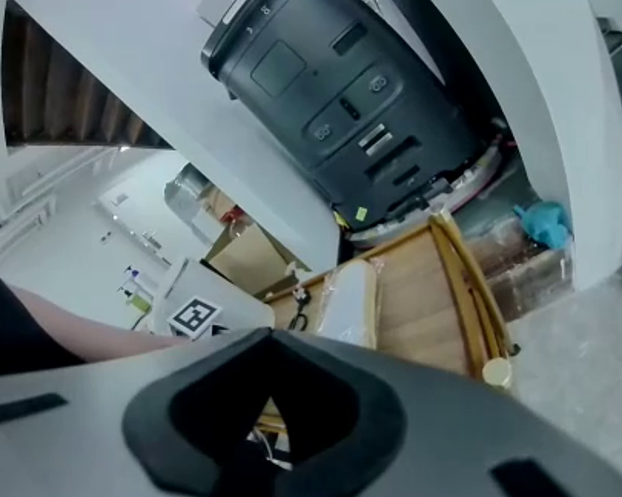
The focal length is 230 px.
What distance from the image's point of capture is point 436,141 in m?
0.691

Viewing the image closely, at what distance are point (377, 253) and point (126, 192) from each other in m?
3.354

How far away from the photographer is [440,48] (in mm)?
635

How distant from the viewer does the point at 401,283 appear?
360mm

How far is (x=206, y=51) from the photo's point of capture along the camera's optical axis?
1.786 feet

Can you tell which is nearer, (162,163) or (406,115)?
(406,115)

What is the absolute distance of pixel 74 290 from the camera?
181.6 centimetres

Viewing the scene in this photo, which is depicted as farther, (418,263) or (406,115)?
(406,115)

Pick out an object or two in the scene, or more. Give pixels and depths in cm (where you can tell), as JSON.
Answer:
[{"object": "slippers", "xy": [346, 304]}, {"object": "tray", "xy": [455, 275], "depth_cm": 28.9}]

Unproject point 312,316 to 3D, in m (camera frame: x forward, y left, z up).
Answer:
(0.468, -0.004, -0.138)

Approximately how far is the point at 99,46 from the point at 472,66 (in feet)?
4.557

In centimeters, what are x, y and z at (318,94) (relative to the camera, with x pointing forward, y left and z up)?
(63.5, -3.5, 48.0)

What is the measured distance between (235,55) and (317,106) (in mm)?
323

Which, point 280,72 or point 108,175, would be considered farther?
point 108,175

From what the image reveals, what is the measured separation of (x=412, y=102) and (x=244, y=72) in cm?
55.1

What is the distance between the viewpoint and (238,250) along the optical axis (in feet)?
3.193

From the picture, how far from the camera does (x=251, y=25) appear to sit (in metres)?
0.504

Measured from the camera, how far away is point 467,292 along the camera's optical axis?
27.1cm
